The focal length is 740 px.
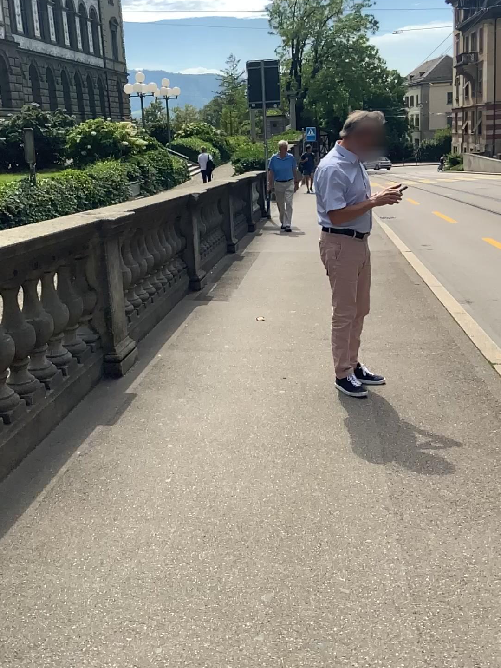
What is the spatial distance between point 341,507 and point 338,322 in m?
1.62

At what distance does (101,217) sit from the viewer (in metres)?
4.60

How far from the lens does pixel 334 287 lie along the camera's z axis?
4420 mm

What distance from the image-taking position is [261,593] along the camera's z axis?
8.23 feet

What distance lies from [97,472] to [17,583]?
88 centimetres

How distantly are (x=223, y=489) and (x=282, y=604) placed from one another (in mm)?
837

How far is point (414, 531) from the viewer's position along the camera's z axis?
114 inches

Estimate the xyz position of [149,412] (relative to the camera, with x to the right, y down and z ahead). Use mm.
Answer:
(-554, 433, 4121)

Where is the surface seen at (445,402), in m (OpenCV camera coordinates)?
(1.10, 0.38, 4.25)

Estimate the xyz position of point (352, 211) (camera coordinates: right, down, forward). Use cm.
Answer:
(59, -71, 426)

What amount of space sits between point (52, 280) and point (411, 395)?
85.0 inches

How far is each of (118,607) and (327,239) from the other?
2554mm

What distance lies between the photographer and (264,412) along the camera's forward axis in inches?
162

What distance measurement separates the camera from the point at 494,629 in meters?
2.32

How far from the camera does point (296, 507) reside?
309cm

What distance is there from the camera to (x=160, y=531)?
289 centimetres

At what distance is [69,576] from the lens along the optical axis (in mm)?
2584

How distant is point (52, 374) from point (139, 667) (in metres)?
2.22
